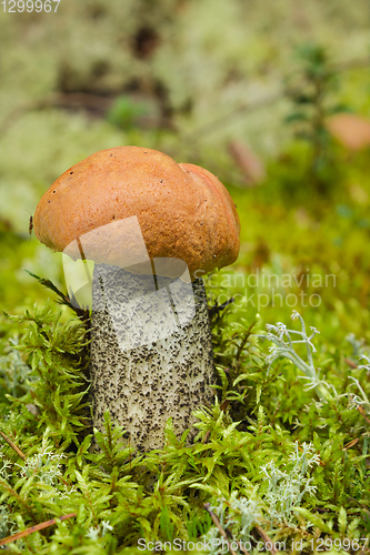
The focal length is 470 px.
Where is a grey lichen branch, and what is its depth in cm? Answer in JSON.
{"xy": [292, 355], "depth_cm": 21.4}
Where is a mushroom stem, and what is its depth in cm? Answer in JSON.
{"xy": [148, 353], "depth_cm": 19.0}
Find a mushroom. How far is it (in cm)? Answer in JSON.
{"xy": [145, 280], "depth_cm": 19.1}
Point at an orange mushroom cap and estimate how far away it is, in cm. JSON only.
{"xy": [142, 198], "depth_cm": 16.9}
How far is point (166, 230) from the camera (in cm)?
17.1
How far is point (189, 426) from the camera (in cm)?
19.7
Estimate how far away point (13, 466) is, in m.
0.19
